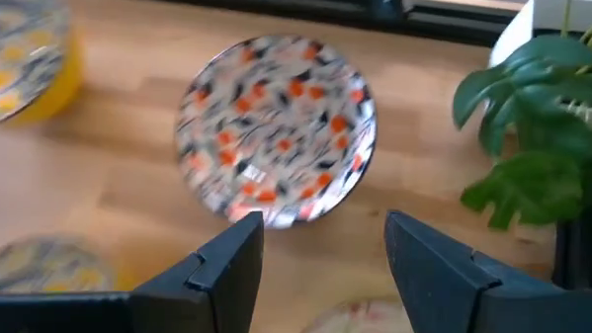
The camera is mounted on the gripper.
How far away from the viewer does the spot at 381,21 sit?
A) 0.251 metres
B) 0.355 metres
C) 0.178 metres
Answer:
A)
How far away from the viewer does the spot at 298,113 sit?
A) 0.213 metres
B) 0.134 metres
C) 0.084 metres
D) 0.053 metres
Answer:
A)
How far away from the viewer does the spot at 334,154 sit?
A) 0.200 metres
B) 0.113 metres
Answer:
A)
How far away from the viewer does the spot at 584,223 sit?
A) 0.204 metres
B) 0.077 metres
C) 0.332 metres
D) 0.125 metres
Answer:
A)
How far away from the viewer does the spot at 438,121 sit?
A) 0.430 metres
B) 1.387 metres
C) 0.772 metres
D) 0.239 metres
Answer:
D)
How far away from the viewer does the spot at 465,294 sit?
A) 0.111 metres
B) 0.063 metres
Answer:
B)
